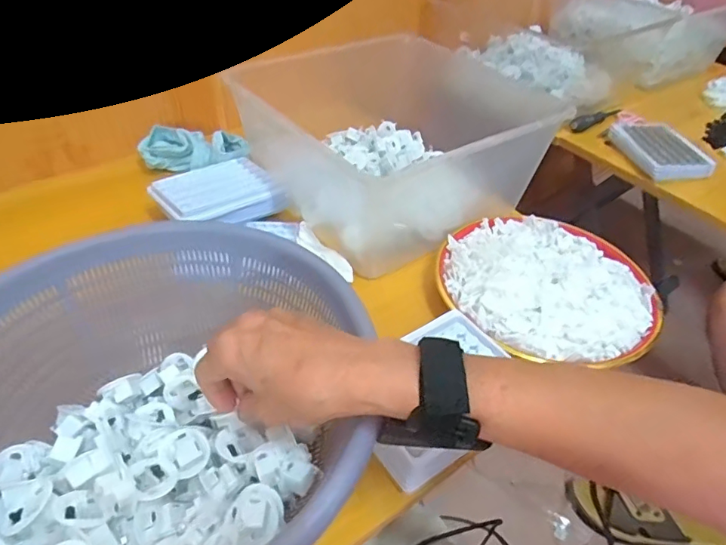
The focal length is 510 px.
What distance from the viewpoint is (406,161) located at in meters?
0.675

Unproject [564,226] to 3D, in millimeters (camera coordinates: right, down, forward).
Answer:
(231, -52, 585)

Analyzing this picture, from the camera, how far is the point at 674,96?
938mm

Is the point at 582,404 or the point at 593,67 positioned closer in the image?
the point at 582,404

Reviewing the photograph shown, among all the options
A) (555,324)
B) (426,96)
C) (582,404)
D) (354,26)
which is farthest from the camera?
(354,26)

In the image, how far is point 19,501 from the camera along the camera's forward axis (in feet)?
0.988

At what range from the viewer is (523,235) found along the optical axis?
56.7 centimetres

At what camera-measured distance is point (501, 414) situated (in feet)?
0.835

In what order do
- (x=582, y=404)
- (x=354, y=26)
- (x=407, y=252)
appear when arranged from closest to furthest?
1. (x=582, y=404)
2. (x=407, y=252)
3. (x=354, y=26)

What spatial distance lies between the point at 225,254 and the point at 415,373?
231 mm

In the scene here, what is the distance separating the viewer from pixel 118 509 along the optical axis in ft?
1.002

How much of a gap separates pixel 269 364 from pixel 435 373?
9.2cm

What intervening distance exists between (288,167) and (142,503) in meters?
0.386

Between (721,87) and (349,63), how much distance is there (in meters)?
0.713

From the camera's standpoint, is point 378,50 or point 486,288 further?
point 378,50

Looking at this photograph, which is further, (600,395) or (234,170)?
(234,170)

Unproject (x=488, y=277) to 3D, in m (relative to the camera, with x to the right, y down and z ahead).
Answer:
(0.127, 0.005, 0.516)

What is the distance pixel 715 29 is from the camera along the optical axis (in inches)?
37.76

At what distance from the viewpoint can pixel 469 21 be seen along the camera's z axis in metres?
0.922

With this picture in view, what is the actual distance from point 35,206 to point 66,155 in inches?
3.02

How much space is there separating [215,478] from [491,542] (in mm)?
660

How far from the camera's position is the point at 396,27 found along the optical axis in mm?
904

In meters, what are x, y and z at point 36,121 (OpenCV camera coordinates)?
(-0.414, -0.191, 0.650)
